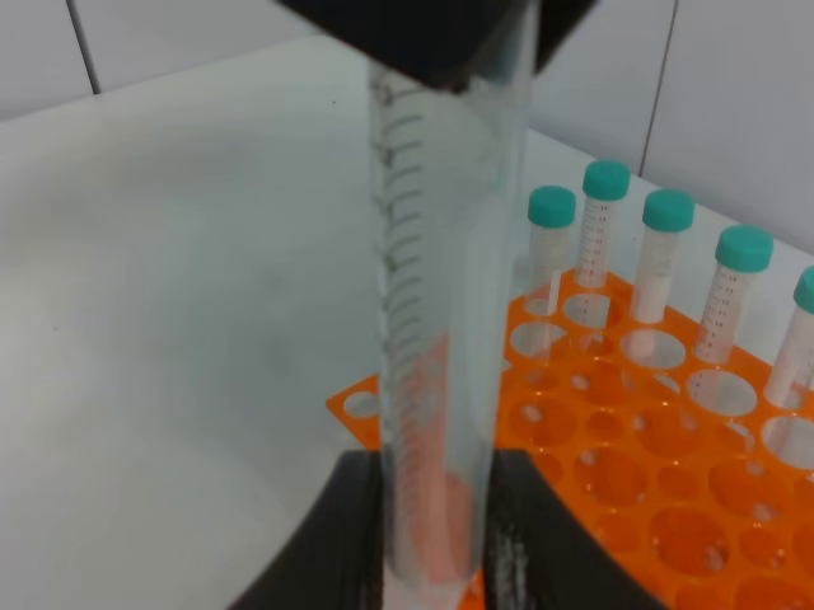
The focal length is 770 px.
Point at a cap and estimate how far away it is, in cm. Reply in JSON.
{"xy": [668, 206], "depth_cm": 32.5}
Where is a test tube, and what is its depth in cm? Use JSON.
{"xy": [744, 248], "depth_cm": 30.0}
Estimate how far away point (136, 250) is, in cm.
50.7
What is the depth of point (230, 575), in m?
0.096
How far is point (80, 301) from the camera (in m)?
0.466
